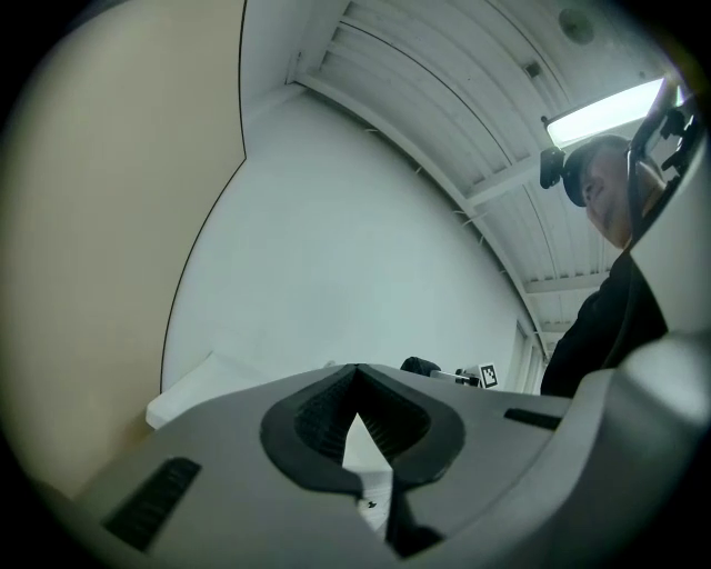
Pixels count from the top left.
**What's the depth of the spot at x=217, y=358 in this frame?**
626 mm

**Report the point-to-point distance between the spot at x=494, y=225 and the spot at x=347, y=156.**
1850 mm

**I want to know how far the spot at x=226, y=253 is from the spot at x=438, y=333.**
1522 mm

